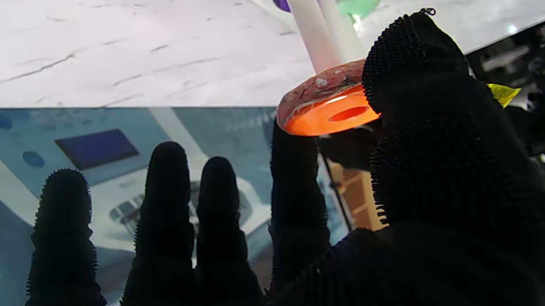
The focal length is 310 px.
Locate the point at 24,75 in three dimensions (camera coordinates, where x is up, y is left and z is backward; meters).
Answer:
(0.058, 0.184, -0.210)

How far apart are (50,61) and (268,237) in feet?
2.183

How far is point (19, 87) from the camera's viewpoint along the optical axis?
22.1 centimetres

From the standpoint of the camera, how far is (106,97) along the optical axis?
0.974 ft

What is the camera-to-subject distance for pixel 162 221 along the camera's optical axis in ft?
0.410

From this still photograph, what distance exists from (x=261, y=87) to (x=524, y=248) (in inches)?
15.73

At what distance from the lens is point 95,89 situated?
27.2 cm

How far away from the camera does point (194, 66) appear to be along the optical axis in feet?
0.976

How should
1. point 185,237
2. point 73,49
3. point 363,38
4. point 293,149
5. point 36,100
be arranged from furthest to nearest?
point 363,38 → point 36,100 → point 73,49 → point 293,149 → point 185,237

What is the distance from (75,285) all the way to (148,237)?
29 millimetres

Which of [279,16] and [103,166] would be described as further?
[103,166]

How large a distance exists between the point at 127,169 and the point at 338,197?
2.775 ft

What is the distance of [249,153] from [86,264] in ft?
2.543

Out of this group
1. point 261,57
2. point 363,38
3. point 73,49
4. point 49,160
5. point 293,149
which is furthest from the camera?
point 49,160

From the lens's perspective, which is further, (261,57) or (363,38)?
(363,38)

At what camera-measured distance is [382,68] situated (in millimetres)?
78

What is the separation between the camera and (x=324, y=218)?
0.487 feet

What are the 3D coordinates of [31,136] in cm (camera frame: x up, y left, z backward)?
(2.4, 36.3, -42.9)

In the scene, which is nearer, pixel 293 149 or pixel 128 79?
pixel 293 149

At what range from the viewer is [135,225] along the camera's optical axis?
19.82 inches

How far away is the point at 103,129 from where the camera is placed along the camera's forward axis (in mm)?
539

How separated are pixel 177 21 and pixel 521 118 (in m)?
0.306

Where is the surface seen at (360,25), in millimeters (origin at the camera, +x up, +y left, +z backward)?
(135, -92, -334)
